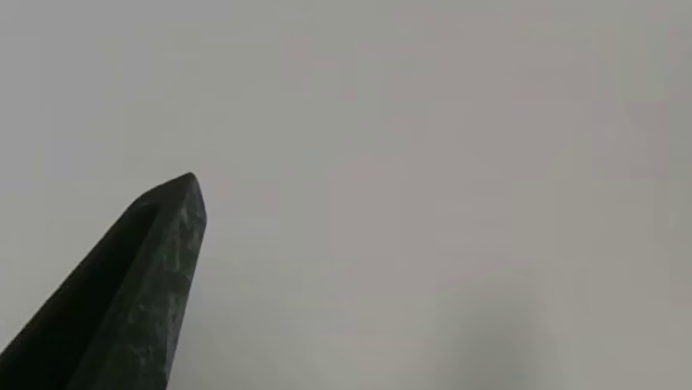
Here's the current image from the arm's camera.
If you stretched a string from point (291, 301) straight to point (503, 57), how long would it be, in cm? Roughly is fine. Return JSON. -> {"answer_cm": 11}
What's the depth of point (4, 138) in this frame, in cm? Roughly is fine. Return JSON. -> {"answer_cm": 34}
From the camera's viewpoint, is point (291, 301) closer in than point (346, 40)? Return JSON. -> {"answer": true}
Report the point-to-point distance between point (4, 138) and point (346, 40). (Unit: cm) Roughly is fine. Return JSON. -> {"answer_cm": 15}
the camera and point (394, 49) more than 50 cm apart? Return JSON. -> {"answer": false}
Camera distance of point (461, 278), in cm? Roughly is fine. Return JSON. -> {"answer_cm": 25}
